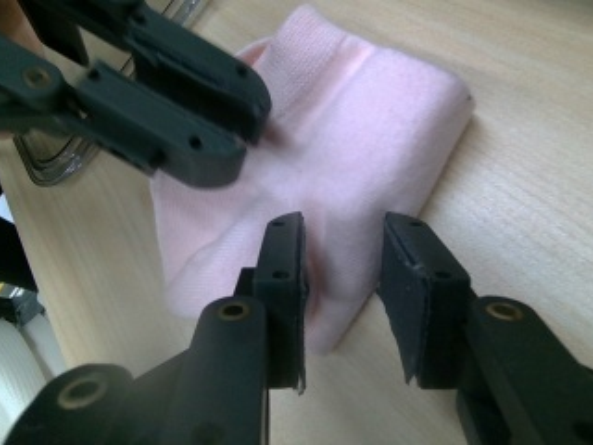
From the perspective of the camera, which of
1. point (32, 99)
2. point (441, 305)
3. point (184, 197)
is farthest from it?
point (184, 197)

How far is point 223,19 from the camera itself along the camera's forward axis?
181 millimetres

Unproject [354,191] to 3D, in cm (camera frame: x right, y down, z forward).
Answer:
(1.5, -0.8, 9.9)

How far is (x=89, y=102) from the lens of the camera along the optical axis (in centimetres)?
9.4

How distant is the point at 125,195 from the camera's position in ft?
0.592

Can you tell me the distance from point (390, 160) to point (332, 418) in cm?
7.0

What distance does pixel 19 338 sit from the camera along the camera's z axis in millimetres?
293

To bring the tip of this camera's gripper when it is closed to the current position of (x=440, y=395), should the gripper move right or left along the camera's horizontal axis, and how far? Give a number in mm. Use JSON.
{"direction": "right", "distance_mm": 23}

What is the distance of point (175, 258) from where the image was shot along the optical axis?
0.142m

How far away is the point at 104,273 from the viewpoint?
6.80 inches

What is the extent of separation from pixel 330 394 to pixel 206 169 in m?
0.069

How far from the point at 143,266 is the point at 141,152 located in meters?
0.073

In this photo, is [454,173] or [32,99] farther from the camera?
[454,173]

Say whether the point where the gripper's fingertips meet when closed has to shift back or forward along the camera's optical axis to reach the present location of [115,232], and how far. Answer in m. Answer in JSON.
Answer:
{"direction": "forward", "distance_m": 0.064}

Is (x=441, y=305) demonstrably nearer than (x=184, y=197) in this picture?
Yes

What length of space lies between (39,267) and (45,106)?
0.136 metres

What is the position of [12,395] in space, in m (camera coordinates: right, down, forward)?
(-0.175, 0.107, 0.252)

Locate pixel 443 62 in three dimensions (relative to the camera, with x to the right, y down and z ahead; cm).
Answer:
(4.5, -4.9, 12.1)

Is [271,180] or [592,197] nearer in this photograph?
[592,197]

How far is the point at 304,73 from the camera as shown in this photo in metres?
0.117

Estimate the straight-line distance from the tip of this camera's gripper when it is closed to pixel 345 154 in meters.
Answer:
0.025

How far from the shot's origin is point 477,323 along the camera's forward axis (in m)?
0.061

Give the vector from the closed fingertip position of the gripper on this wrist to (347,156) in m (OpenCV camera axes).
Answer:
(0.002, -0.025, 0.001)

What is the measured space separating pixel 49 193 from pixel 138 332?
0.106 meters

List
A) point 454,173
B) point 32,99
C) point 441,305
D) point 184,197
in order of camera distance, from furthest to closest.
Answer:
point 184,197, point 454,173, point 32,99, point 441,305

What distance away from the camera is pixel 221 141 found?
97 millimetres

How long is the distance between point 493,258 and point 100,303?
15.0 cm
